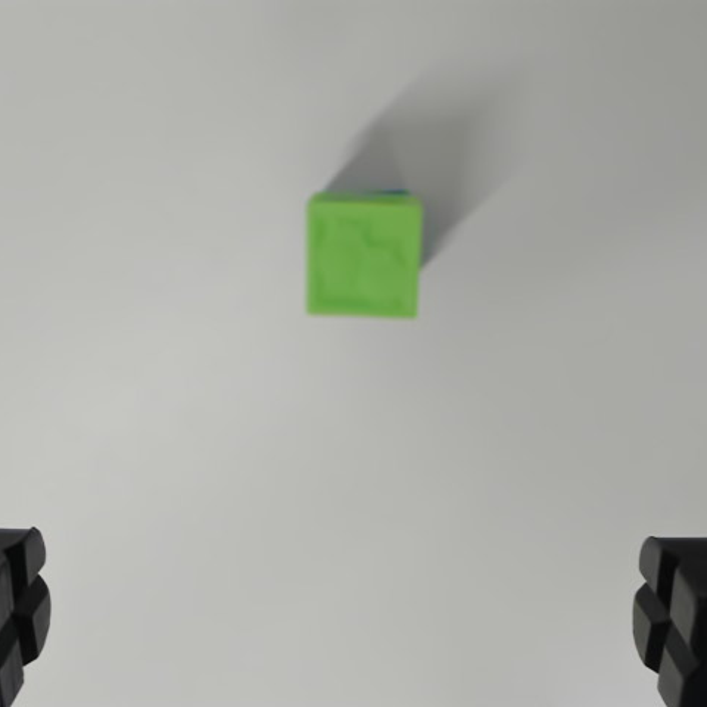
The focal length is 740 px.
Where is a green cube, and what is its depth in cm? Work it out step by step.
Pixel: (364, 236)
Endpoints: (308, 254), (420, 254)
Size in pixels = 420 - 308 = 112 px
Actual size: about 5.3 cm
Distance = focal length * actual size / size in pixels = 740 * 5.3 / 112 = 35.0 cm
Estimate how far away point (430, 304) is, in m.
0.465
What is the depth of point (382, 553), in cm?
51.7
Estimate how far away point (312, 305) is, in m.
0.360
